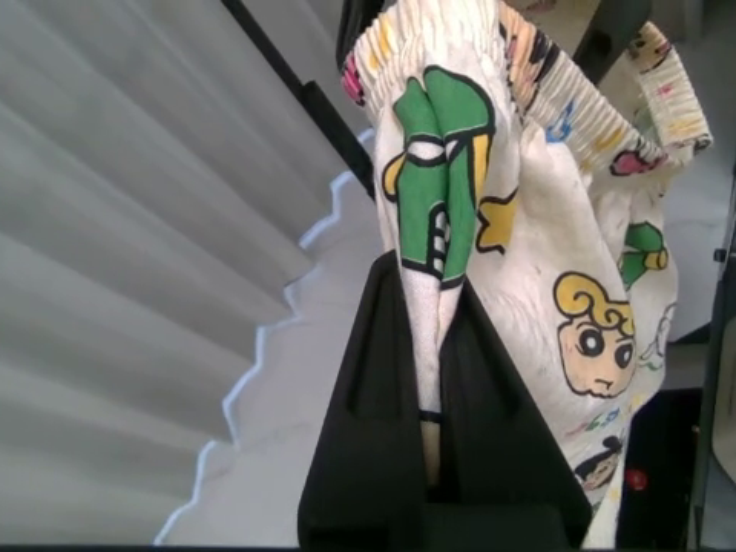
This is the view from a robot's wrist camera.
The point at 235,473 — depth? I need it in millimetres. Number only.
1380

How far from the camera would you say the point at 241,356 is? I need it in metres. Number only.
1.496

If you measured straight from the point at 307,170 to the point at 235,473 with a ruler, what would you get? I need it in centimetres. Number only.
93.8

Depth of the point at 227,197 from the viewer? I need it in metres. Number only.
1.374

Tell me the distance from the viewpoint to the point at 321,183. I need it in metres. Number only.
1.683

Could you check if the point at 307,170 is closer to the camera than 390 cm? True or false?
True

